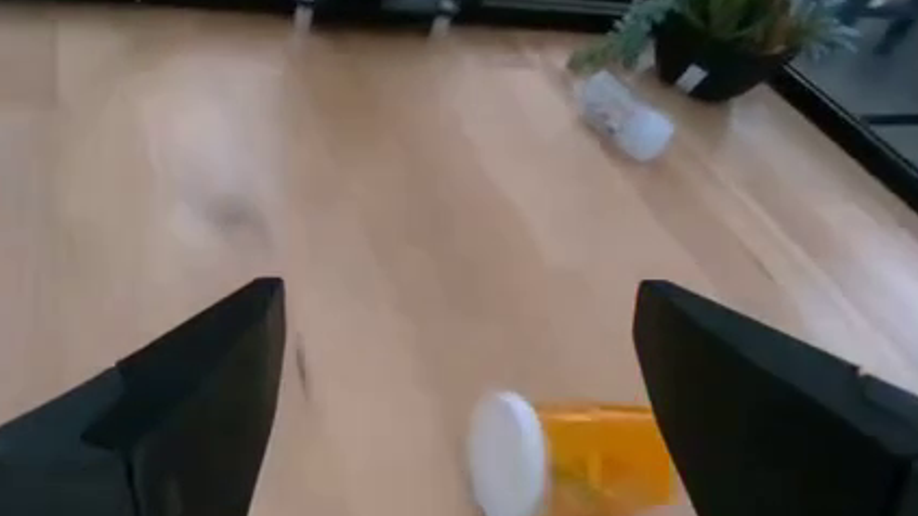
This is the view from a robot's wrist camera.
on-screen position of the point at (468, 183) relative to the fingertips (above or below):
above
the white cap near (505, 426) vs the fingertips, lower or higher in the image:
lower
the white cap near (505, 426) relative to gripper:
0.030 m to the right; 0.110 m down; 0.112 m forward
